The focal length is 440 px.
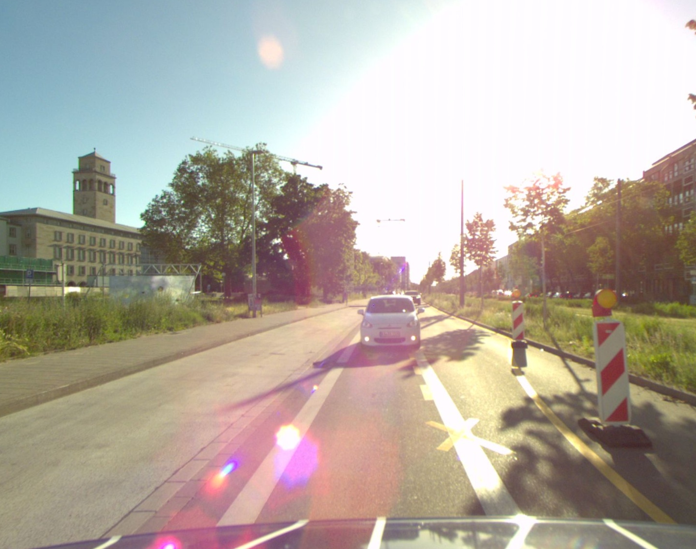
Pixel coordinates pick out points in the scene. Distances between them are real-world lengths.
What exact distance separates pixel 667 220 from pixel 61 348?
63.9m

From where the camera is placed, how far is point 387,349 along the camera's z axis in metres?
12.9

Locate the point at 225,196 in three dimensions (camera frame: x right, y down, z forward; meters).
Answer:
(-15.48, -10.00, 59.44)

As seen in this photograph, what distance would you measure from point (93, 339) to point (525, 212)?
13395 mm

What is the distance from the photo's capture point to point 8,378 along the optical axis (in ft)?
25.9

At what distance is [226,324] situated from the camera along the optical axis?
19.0 m

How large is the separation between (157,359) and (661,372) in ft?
32.4

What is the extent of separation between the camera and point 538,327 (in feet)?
52.2

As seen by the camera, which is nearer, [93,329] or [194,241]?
[93,329]

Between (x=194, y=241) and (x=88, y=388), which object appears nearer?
(x=88, y=388)

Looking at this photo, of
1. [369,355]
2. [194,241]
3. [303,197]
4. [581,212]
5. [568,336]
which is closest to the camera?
[369,355]

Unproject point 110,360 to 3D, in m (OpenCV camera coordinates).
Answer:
(-5.03, 1.86, 9.86)

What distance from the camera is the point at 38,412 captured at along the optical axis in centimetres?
620

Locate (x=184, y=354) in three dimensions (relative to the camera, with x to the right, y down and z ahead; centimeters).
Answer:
(-383, 193, 1082)

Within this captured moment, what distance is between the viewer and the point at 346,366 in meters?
10.2

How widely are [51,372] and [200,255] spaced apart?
53.8 meters

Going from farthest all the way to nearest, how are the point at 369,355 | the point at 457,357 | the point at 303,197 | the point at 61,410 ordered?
the point at 303,197 → the point at 369,355 → the point at 457,357 → the point at 61,410

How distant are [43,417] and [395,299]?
976 cm

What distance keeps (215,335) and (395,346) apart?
6169 mm

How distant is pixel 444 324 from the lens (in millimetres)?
20743

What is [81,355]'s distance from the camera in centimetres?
1054

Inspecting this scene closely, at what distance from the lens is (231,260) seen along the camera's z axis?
232 feet

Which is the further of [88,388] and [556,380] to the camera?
[556,380]
